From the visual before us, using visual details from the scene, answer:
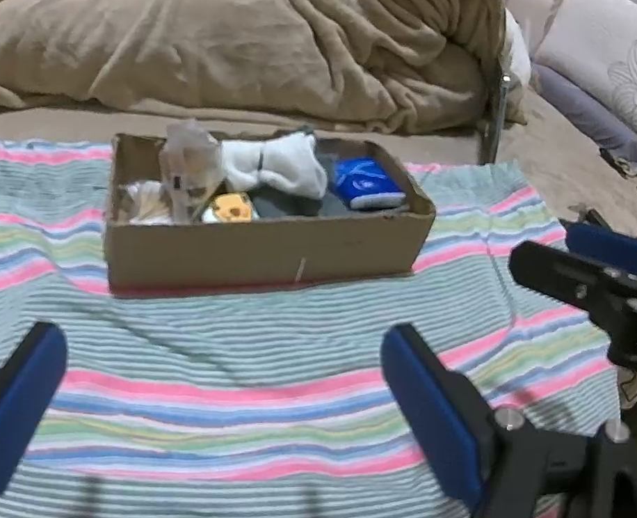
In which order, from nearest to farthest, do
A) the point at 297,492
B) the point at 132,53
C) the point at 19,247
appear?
the point at 297,492
the point at 19,247
the point at 132,53

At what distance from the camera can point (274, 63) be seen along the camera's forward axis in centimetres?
53.2

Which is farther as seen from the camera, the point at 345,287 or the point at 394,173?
the point at 394,173

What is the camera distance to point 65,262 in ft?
0.96

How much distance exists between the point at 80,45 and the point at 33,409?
518 mm

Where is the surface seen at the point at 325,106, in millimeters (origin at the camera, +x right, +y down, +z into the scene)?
(16, -217, 590)

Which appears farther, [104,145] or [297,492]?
[104,145]

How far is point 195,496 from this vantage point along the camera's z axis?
0.549ft

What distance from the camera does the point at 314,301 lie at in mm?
329

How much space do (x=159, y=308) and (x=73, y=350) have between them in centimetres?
7.0

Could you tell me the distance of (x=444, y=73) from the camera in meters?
0.67

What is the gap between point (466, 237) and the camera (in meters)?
0.43

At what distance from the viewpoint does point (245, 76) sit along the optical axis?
529 millimetres

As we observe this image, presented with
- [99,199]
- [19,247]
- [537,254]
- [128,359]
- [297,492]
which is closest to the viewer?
[537,254]

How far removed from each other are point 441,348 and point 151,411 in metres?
0.23

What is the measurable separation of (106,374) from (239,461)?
0.10m

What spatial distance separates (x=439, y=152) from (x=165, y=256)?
0.53 metres

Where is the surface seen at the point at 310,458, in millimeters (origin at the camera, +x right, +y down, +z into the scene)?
(0, 108, 215)

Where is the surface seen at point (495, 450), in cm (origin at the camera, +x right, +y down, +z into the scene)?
(3.8, 3.9, 7.6)

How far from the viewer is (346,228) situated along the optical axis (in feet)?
1.01

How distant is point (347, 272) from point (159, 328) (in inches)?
6.12

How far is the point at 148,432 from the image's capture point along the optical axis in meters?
0.22

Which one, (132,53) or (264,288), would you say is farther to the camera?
(132,53)
